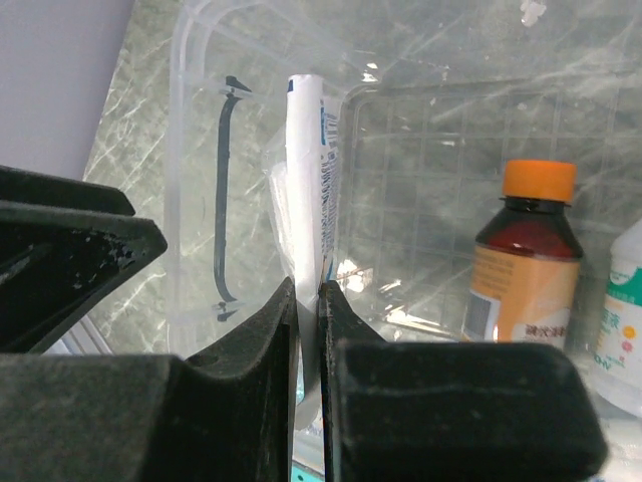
Q1. Give me the depth of the spot at (25, 324). A rough figure will do. Spell it out.
A1. eleven centimetres

Q2. Give me the depth of the spot at (223, 34). A rough figure will do. Spell it out.
A2. thirty centimetres

Q3. Give me the depth of the spot at (584, 310). A rough figure will do. Spell it out.
A3. nineteen centimetres

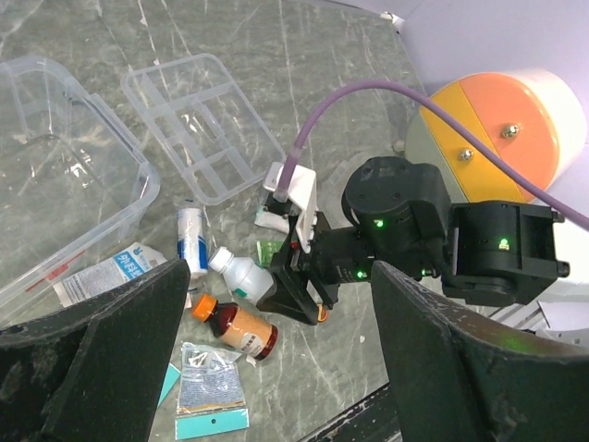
Q4. Give me the depth of the spot at (359, 111). A rough figure will do. Spell it out.
A4. seventy centimetres

Q5. Give me the depth of the spot at (358, 56). A rough figure will do. Spell it out.
A5. seventy-six centimetres

Q6. Give me the depth of the spot at (395, 331). A rough figure will do. Spell it out.
A6. twelve centimetres

